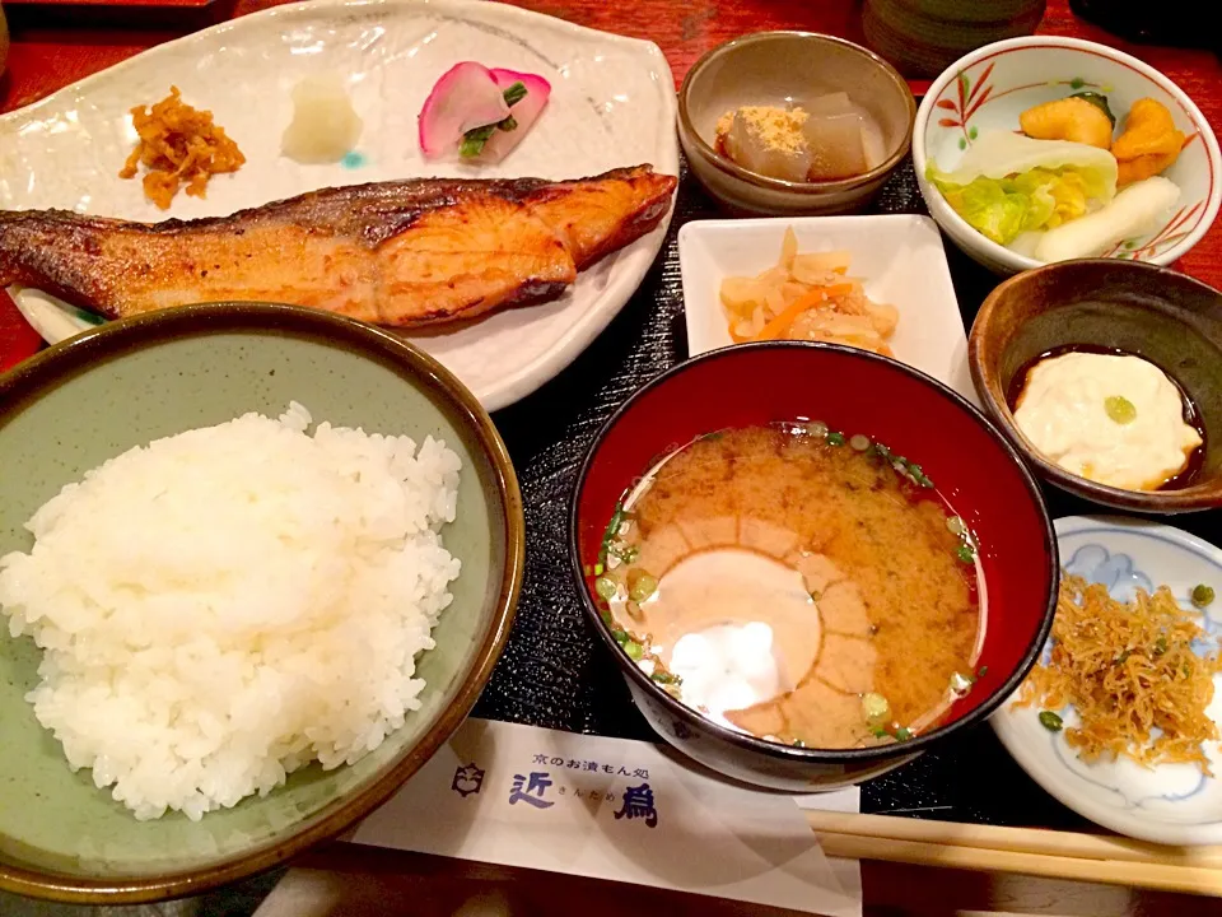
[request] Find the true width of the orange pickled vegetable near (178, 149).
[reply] roughly 1.4 inches
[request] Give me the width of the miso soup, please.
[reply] roughly 3.5 inches
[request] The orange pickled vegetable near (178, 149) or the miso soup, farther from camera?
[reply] the orange pickled vegetable
